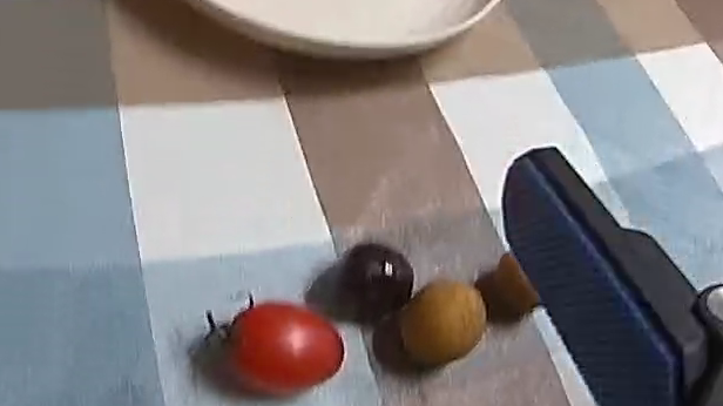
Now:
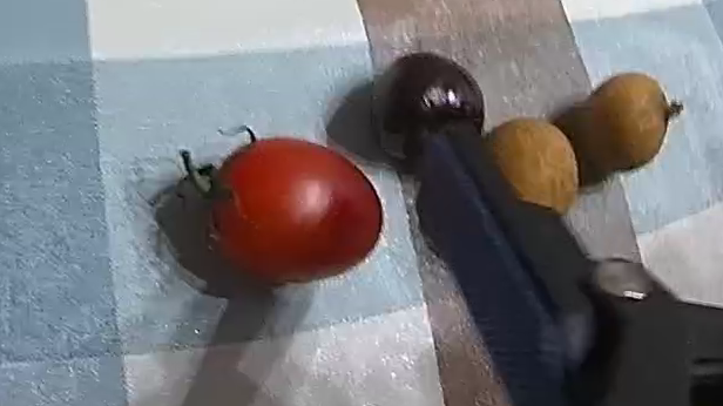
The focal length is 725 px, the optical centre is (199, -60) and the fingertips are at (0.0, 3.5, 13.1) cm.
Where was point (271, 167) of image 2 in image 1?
[265, 319]
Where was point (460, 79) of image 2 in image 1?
[396, 259]
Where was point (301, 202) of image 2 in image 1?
[287, 342]
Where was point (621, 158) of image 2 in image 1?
[528, 302]
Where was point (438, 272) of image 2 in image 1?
[391, 387]
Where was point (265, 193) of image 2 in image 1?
[262, 336]
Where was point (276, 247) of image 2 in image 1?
[272, 372]
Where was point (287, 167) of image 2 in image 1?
[276, 320]
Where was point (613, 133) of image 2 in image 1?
[517, 287]
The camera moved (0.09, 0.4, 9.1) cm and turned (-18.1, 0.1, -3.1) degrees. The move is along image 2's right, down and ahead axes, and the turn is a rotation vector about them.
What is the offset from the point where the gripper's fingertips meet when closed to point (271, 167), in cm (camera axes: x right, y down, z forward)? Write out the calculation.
Match in image 1: (265, 319)
Lens distortion: too large to triangulate
Depth by eye ≈ 14.1 cm
Right of the camera ≈ 1.5 cm
Down from the camera ≈ 4.6 cm
Offset = (right, down, depth) − fingertips = (1.5, 4.6, 14.1) − (0.0, 3.5, 13.1) = (1.5, 1.1, 1.0) cm
Between the fingers? maybe
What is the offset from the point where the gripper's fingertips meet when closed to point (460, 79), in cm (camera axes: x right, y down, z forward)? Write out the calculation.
Match in image 1: (396, 259)
Lens distortion: large, but it mostly cancels out here
Without the rotation = (396, 259) rotated by (18.1, -0.1, 3.1) degrees = (368, 21)
Disparity in x = 368 − 460 = -92 px
Pixels from centre = 368 − 199 = 169 px
Depth = (focal length × move right − pixels from centre × move ahead) / disparity = (725 × 0.09 − 169 × 9.1) / (-92) = (65.25 − 1537.9) / (-92) = -1472.65 / (-92) = 16.0 cm
Right of the camera ≈ 6.1 cm
Down from the camera ≈ 3.2 cm
Offset = (right, down, depth) − fingertips = (6.1, 3.2, 16.0) − (0.0, 3.5, 13.1) = (6.1, -0.3, 2.9) cm
Between the fingers? no
